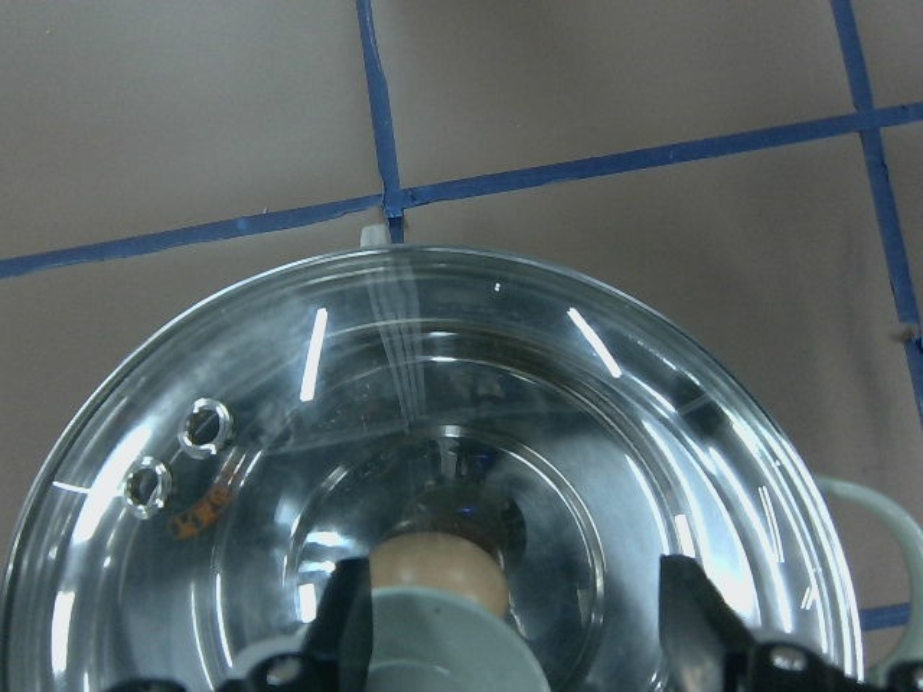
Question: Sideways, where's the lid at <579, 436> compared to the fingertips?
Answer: For the lid at <579, 436>: 3.1 centimetres to the right.

